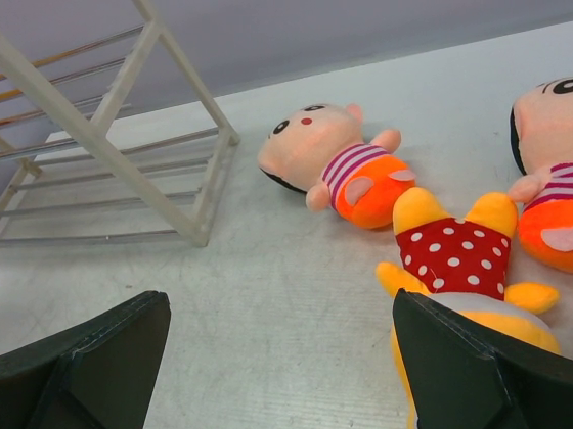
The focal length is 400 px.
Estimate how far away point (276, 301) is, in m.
0.42
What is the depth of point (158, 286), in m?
0.50
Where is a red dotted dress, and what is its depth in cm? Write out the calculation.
Location: (457, 255)
Edges: (400, 250), (507, 262)
Span in pixels = sqrt((507 - 400)^2 + (262 - 250)^2) = 108 px
Real span: about 8.2 cm
Distance from the camera = focal length * real span / span in pixels = 400 * 8.2 / 108 = 30.4 cm
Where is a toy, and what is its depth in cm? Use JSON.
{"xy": [316, 153], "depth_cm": 40.2}
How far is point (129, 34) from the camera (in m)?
0.45
